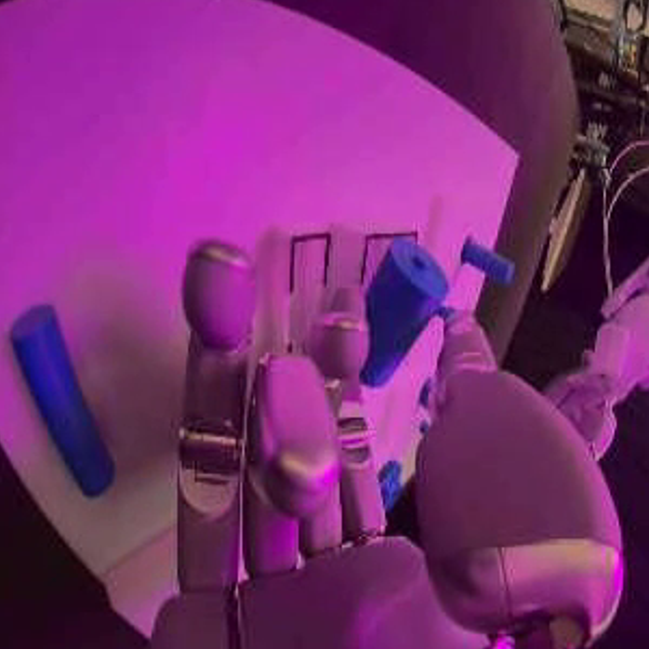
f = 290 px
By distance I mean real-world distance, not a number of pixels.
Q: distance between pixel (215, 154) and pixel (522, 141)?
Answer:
30.6 cm.
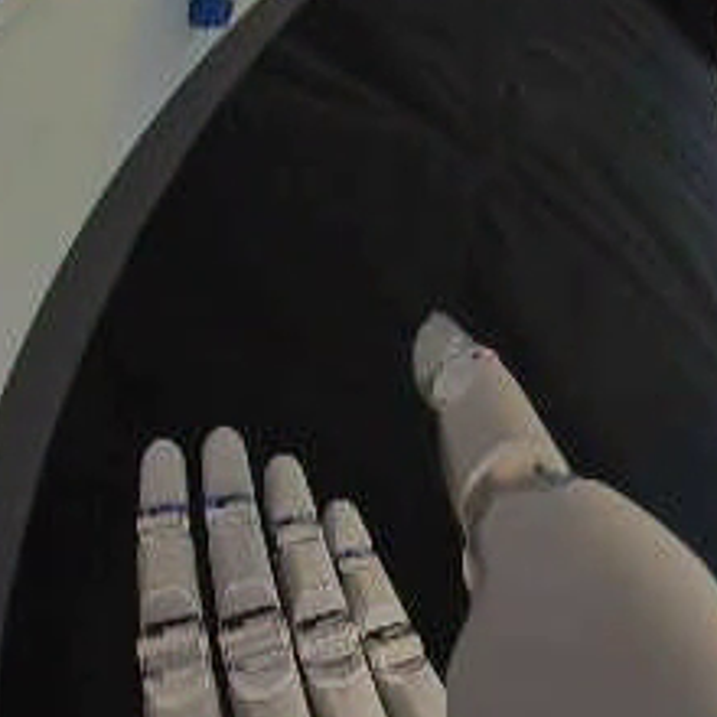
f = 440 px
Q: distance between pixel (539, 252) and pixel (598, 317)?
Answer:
19.3 cm.
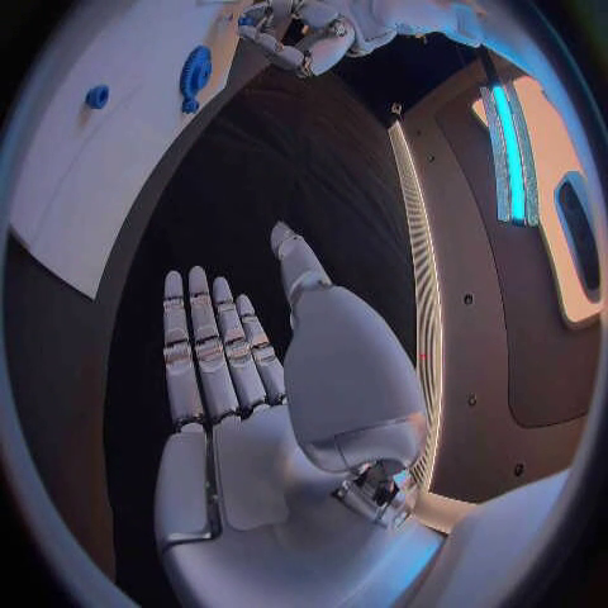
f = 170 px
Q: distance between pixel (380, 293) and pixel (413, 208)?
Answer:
111.3 cm.
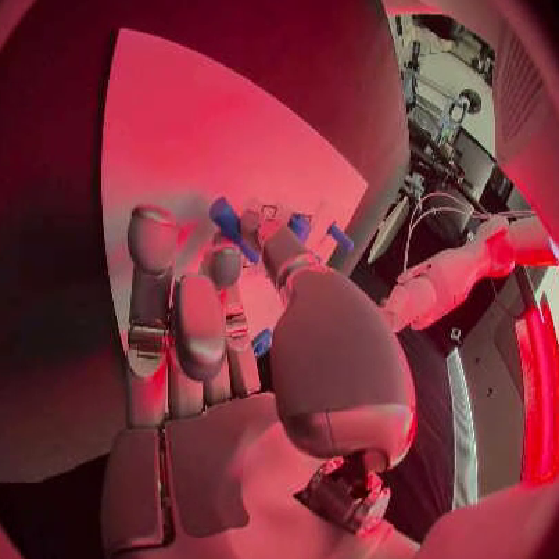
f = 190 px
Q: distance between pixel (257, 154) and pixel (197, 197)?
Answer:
5.2 cm.
